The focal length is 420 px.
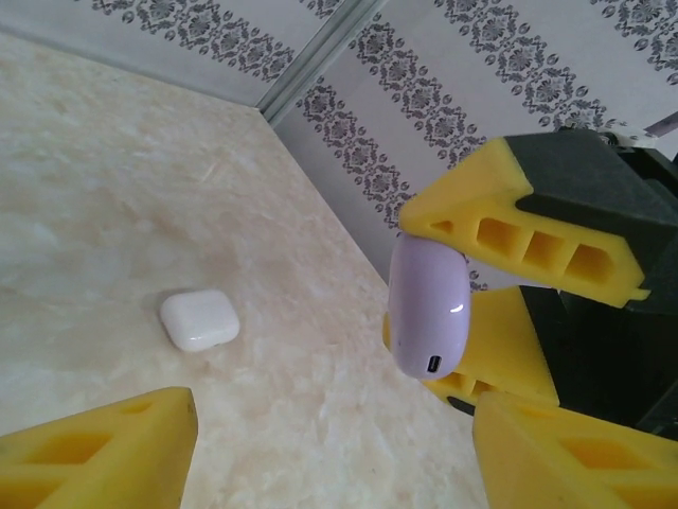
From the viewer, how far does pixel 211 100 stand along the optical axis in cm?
58.5

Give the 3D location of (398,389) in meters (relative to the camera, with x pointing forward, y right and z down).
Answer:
(0.477, 0.077, 0.151)

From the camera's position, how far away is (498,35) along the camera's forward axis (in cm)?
59.0

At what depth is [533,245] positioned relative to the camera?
0.112m

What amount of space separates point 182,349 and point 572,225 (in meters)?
0.259

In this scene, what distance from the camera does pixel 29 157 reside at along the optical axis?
301 mm

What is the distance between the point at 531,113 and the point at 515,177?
0.567 meters

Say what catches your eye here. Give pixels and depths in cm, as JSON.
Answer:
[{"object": "purple case", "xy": [430, 306], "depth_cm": 11.3}, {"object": "white case", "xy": [199, 319], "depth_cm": 29.7}]

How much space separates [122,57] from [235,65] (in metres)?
0.175

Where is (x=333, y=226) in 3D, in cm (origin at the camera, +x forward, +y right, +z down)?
(63.0, 0.2, -4.8)

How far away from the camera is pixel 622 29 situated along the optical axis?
1.731 feet

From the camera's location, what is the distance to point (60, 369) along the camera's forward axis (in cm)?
22.9

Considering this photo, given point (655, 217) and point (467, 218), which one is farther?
point (467, 218)

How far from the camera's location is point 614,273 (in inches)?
3.98

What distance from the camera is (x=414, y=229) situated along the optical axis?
0.123m

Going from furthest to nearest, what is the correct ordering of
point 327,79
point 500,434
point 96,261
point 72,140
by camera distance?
point 327,79
point 72,140
point 96,261
point 500,434

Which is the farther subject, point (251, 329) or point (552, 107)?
point (552, 107)

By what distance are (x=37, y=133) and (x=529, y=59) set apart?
0.594 meters
